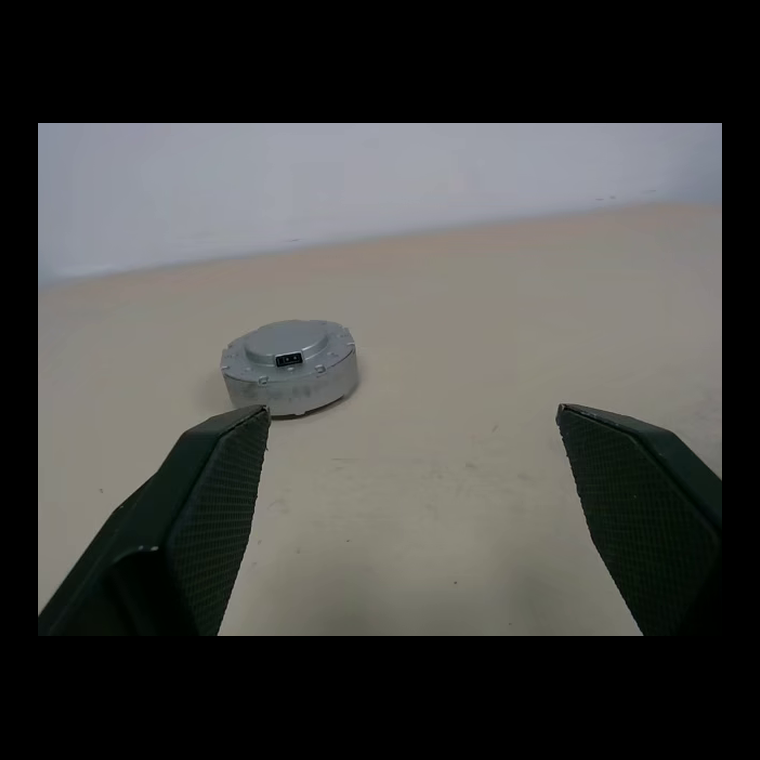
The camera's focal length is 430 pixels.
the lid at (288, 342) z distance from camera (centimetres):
25.4
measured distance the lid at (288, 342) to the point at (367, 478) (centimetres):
9.8
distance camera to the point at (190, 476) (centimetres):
6.4
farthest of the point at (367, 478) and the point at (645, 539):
point at (367, 478)
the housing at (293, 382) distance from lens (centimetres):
23.6
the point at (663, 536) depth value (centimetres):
6.6
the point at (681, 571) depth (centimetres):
6.2
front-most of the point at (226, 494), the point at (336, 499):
point at (226, 494)
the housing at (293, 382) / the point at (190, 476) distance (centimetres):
17.3
